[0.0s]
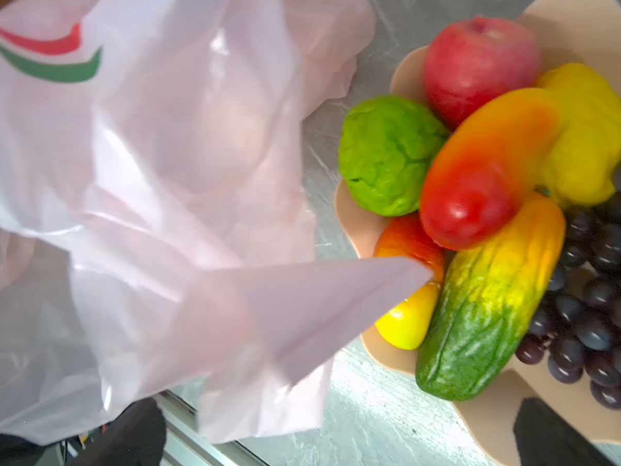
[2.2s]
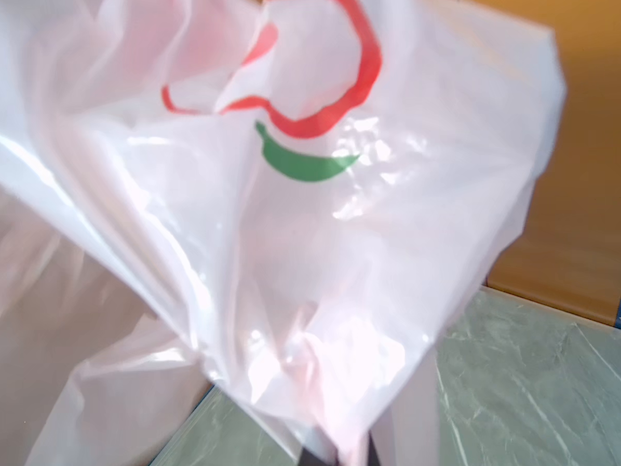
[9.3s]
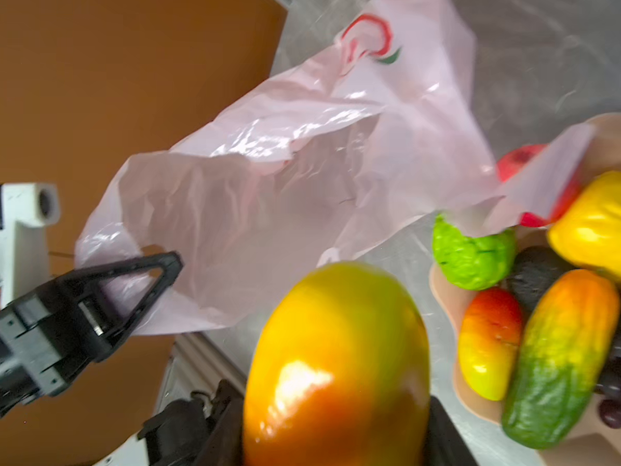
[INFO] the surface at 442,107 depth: 21 centimetres
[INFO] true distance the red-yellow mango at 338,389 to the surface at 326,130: 21 centimetres
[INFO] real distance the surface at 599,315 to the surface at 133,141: 72 centimetres
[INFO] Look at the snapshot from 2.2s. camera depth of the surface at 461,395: 53 centimetres
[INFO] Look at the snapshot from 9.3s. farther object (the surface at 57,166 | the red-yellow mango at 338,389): the surface at 57,166
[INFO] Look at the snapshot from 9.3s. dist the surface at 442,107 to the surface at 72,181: 64 centimetres
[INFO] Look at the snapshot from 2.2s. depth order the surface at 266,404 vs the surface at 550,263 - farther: the surface at 550,263
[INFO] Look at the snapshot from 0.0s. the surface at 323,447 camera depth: 32 centimetres
